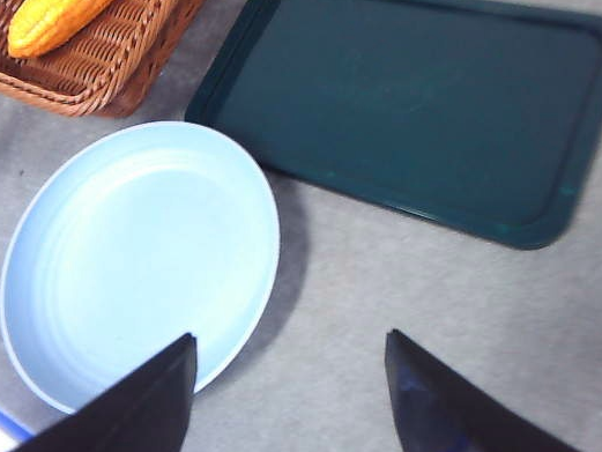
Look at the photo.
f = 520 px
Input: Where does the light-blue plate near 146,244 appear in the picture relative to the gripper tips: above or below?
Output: above
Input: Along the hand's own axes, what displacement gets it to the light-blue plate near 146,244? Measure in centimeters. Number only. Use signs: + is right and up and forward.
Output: -10.1, -7.4, 23.1
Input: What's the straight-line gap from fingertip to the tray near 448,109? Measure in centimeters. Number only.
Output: 25.4
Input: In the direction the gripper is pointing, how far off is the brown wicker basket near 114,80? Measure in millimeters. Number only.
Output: 264
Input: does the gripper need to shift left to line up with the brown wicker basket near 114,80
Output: yes
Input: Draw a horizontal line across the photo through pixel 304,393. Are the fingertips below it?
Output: no
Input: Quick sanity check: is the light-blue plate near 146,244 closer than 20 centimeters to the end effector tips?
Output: no
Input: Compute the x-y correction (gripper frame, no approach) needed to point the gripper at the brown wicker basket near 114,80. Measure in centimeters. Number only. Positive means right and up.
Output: -12.0, 3.4
